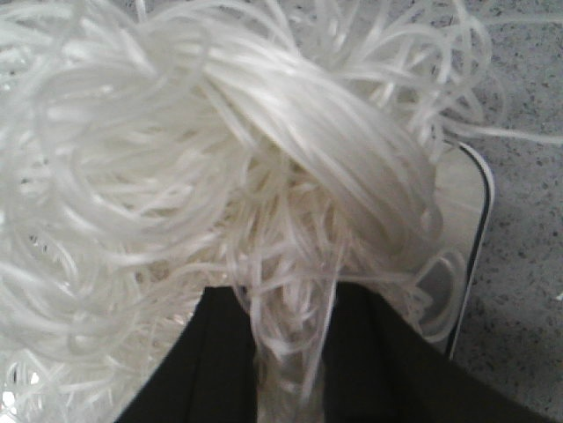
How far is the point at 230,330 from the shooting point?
0.09 metres

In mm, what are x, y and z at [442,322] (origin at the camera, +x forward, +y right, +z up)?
(171, 64, -47)

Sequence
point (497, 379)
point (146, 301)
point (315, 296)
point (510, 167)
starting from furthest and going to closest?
point (510, 167) → point (497, 379) → point (146, 301) → point (315, 296)

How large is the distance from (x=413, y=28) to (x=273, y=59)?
120mm

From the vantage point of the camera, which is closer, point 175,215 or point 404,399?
point 404,399

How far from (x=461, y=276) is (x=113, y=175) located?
128mm

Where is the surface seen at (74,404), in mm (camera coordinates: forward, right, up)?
(138, -65, -64)

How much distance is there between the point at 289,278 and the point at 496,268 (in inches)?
4.66

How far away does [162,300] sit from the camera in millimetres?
127

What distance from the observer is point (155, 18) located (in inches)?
5.06

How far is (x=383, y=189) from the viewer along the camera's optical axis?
114 mm

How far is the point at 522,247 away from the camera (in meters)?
0.18

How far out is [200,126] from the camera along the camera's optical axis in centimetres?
12.0

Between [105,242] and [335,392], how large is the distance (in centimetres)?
7.7

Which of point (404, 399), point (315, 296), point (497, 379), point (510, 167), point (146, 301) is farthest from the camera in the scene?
point (510, 167)

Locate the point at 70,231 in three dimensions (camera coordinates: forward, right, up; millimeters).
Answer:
(122, -58, -8)

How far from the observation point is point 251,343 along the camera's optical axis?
0.09m

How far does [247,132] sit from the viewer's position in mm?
115

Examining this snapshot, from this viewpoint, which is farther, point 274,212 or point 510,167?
point 510,167

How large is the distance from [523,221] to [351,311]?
0.411ft

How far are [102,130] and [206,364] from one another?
73 mm

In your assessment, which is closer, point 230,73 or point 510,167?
point 230,73

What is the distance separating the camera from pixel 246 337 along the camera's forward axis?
0.09m
